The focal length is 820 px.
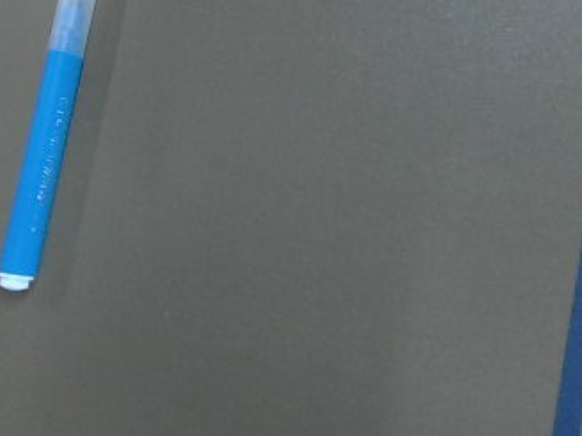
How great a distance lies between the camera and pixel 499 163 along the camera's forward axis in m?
0.326

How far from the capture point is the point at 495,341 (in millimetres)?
321

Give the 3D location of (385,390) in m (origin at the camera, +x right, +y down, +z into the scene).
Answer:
(0.036, 0.066, 0.323)

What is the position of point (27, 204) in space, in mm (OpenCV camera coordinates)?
(-106, -5, 329)

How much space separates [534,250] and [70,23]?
209 mm

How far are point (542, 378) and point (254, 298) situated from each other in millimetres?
113

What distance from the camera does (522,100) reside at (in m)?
0.327

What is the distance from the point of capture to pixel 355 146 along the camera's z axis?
0.330 metres

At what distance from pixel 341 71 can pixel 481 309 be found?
0.357ft

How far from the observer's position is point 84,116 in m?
0.339

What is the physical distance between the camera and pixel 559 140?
325mm

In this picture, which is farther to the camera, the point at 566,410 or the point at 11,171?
the point at 11,171

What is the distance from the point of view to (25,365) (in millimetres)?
334

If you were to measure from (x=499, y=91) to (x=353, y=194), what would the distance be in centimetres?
7.2

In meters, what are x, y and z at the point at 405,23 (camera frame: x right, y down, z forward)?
(0.047, -0.080, 0.332)

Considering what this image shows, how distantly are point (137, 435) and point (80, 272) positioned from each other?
0.068 metres

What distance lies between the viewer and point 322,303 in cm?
32.7

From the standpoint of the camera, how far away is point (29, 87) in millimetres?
342
